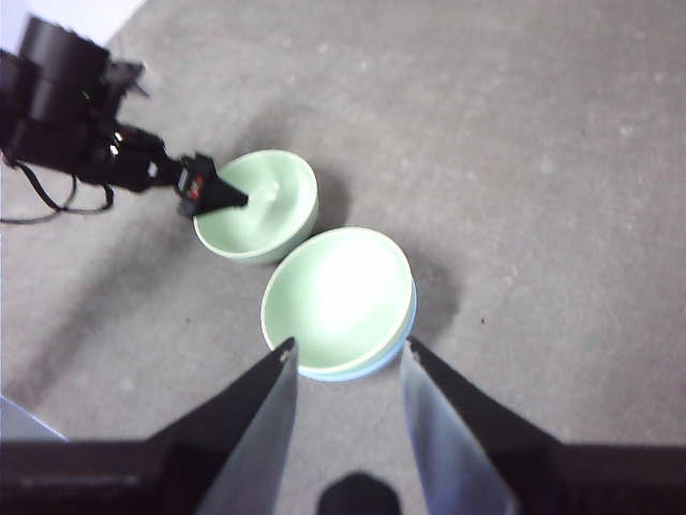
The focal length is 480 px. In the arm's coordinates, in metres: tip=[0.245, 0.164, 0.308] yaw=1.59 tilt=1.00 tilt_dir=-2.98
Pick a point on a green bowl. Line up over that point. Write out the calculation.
Green bowl: at (261, 231)
Where the gripper would land: (428, 508)
Gap right in the image ≈ -0.160 m
Gap up in the image ≈ 0.272 m
Image right, in the arm's axes = (cos(yaw), sin(yaw)) = (cos(1.59), sin(1.59)) = (-0.019, 1.000)
Image up, in the arm's axes = (-sin(yaw), cos(yaw)) = (-1.000, -0.019)
Move = gap right × image right + gap up × image up = -0.160 × (-0.019, 1.000) + 0.272 × (-1.000, -0.019) = (-0.269, -0.165) m
Target = tip + move = (0.245, 0.164) + (-0.269, -0.165) = (-0.024, -0.001) m
Distance to move = √((-0.269)² + (-0.165)²) = 0.316 m
Lined up before moving (within 0.02 m)? 0.316 ≥ 0.02, so no
